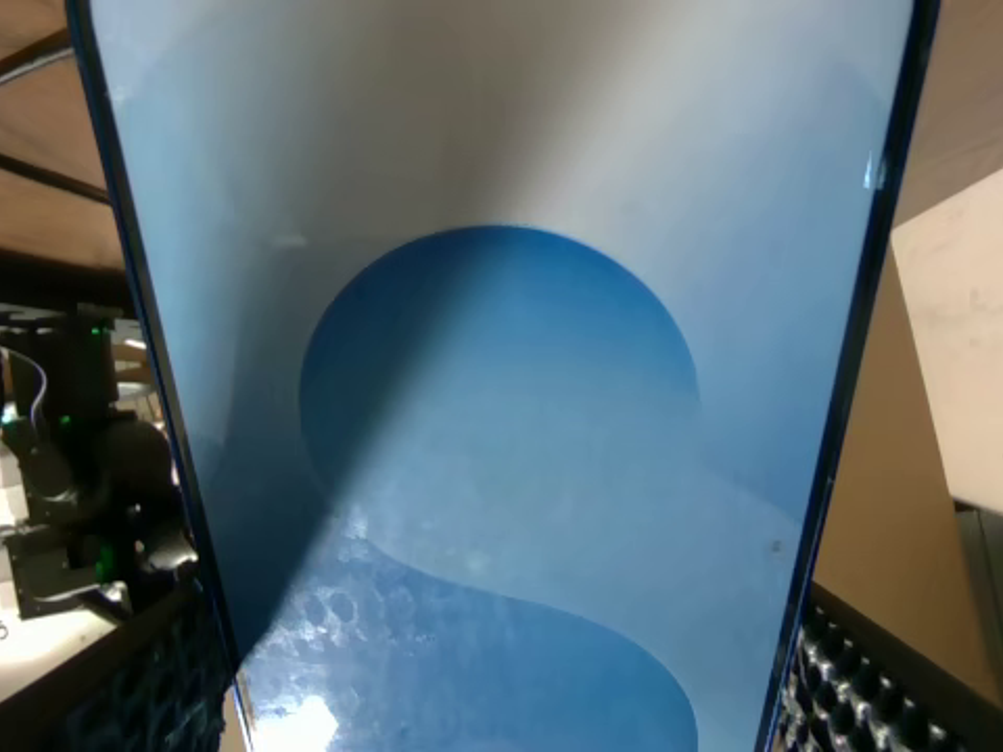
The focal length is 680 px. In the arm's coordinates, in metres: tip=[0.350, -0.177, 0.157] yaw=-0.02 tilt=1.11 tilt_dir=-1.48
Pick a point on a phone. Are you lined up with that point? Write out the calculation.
Phone: pixel (504, 220)
Spot straight below the gripper: (500, 616)
Error right in the picture: about 0.010 m
Error up in the picture: about 0.028 m
Picture right, in the arm's axes = (cos(yaw), sin(yaw)) = (cos(-0.02), sin(-0.02)) = (1.000, -0.020)
Picture up, in the arm's axes = (-sin(yaw), cos(yaw)) = (0.020, 1.000)
Move = error right * picture right + error up * picture up = 0.010 * (1.000, -0.020) + 0.028 * (0.020, 1.000) = (0.011, 0.028) m
Goal = tip + move = (0.350, -0.177) + (0.011, 0.028) = (0.361, -0.149) m
Length of the move = sqrt(0.011^2 + 0.028^2) = 0.030 m
Lined up (within 0.02 m)? 0.030 >= 0.02, so no
